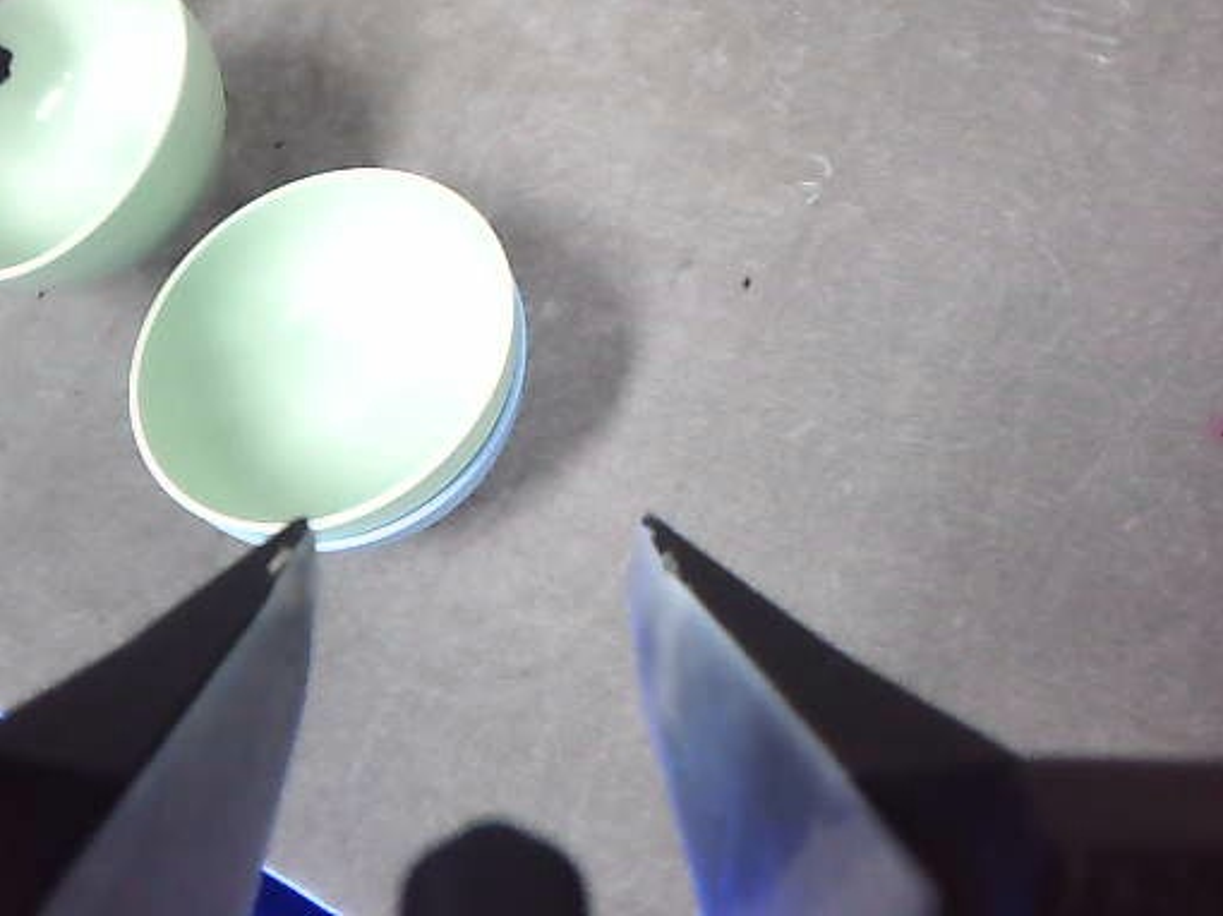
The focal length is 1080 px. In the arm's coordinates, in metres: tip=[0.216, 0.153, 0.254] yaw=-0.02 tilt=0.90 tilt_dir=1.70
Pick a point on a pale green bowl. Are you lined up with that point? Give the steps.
Pale green bowl: pixel (44, 178)
Going straight down, the gripper lands at: (611, 793)
Gap right in the picture ≈ -0.230 m
Gap up in the picture ≈ 0.245 m
Picture right, in the arm's axes = (cos(yaw), sin(yaw)) = (cos(-0.02), sin(-0.02)) = (1.000, -0.020)
Picture up, in the arm's axes = (-sin(yaw), cos(yaw)) = (0.020, 1.000)
Move = gap right * picture right + gap up * picture up = -0.230 * (1.000, -0.020) + 0.245 * (0.020, 1.000) = (-0.225, 0.250) m
Goal = tip + move = (0.216, 0.153) + (-0.225, 0.250) = (-0.009, 0.403) m
Length of the move = sqrt((-0.225)^2 + 0.250^2) = 0.336 m
Lined up (within 0.02 m)? 0.336 >= 0.02, so no
